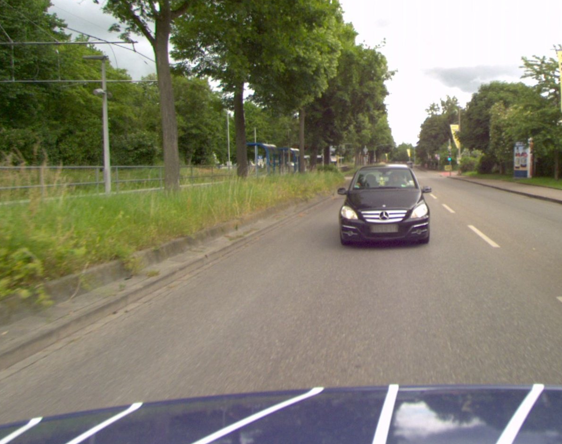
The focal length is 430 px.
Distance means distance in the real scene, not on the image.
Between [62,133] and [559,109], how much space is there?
3094cm

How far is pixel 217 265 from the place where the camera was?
818 centimetres

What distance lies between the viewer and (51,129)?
3415 centimetres

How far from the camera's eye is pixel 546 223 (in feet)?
34.7

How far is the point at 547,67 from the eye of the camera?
22385 millimetres

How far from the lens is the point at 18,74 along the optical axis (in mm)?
27189

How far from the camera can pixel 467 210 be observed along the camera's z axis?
46.8ft

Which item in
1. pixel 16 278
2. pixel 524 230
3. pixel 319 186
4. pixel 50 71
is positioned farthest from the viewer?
pixel 50 71

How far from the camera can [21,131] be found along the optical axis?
2776 centimetres

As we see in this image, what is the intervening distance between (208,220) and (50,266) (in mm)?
4353

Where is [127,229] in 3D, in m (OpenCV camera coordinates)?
(-2.19, 0.06, 7.49)

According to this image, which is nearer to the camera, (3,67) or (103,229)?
(103,229)

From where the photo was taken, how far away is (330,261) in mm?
7731

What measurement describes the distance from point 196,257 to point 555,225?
892 cm

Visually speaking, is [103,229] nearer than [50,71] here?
Yes

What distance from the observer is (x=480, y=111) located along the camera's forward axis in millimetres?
38539

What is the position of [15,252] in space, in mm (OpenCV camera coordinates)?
(-2402, 244, 5007)

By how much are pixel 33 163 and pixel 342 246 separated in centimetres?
2681

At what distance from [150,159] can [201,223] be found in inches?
1253

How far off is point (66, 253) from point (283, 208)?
838 centimetres

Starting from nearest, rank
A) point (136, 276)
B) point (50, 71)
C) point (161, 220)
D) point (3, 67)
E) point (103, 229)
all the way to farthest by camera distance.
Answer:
point (136, 276)
point (103, 229)
point (161, 220)
point (3, 67)
point (50, 71)

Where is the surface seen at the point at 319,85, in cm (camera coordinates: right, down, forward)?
(155, -521, 1615)

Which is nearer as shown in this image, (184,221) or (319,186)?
(184,221)
